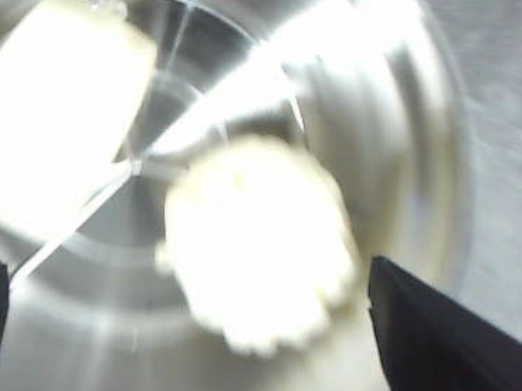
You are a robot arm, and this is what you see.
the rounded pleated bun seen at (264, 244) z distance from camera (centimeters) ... 16.6
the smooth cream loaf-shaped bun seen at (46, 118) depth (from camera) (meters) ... 0.153
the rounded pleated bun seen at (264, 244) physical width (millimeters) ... 51
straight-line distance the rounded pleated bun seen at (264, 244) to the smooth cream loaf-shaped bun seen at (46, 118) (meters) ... 0.064
